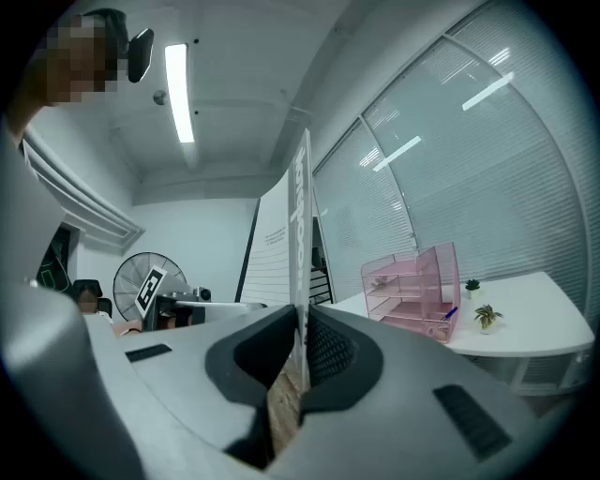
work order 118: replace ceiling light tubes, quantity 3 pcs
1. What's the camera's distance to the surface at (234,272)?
2.15 m, roughly.
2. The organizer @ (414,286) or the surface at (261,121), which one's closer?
That would be the organizer @ (414,286).
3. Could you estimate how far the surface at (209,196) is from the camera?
Around 2.27 m.
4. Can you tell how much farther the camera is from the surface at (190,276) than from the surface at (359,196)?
Just about 0.65 m.
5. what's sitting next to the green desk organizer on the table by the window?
the organizer there is actually pink, not green, and there are a couple of small plants next to it.
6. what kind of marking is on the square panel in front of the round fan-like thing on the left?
it has a bold black and white blocky pattern, like a tracking marker.
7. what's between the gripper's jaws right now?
it's got a thin, white, book-like item standing upright between the jaws.
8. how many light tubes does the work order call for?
it calls for 3 pcs.
